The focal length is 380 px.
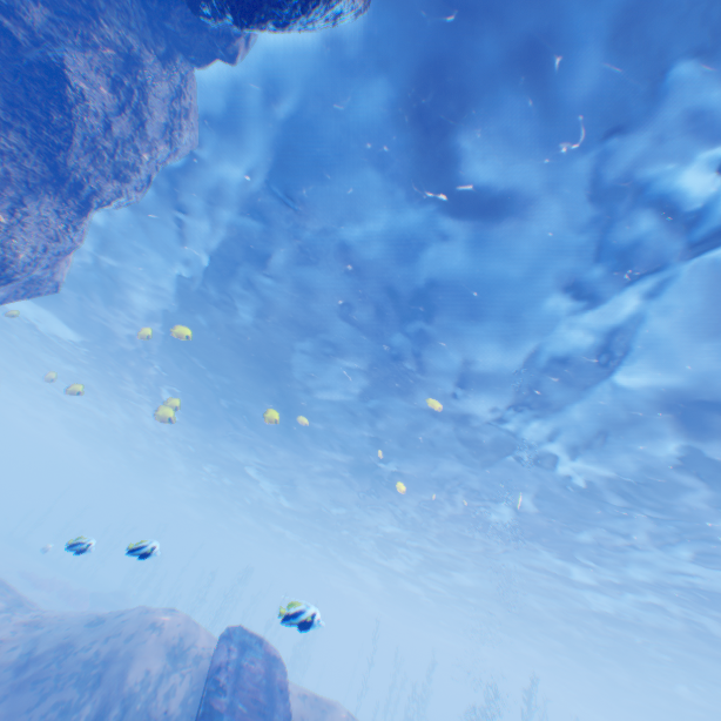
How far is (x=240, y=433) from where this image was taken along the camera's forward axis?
2549 centimetres

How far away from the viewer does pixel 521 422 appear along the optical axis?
1342cm

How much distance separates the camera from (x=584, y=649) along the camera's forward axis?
107ft

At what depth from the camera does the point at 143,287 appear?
1635 cm

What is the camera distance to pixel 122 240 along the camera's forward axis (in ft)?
47.4

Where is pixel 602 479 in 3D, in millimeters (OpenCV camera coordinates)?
(9056, 4464, 14093)

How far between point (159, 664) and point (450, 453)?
1229 centimetres

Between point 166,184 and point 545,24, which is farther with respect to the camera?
point 166,184

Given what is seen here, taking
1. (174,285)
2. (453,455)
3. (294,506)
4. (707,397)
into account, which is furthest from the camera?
(294,506)

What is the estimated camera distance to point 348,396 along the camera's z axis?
16.6 meters

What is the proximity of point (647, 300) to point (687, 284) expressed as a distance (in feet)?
2.41

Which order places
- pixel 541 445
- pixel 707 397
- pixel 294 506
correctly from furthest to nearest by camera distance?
pixel 294 506, pixel 541 445, pixel 707 397

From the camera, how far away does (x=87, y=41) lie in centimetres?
650

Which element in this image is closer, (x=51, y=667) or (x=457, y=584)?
(x=51, y=667)

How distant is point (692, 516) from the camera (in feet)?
44.9

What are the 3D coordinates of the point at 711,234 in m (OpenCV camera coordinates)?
(6.70, -2.41, 7.25)

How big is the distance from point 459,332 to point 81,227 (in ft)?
32.1

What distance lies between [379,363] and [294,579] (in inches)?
3175

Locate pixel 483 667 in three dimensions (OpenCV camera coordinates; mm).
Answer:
(21839, 54791, 66949)

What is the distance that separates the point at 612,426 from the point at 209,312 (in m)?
15.5

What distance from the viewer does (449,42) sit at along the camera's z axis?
261 inches

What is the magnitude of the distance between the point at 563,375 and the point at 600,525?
9.82 meters

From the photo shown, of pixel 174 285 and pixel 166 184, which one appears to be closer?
pixel 166 184
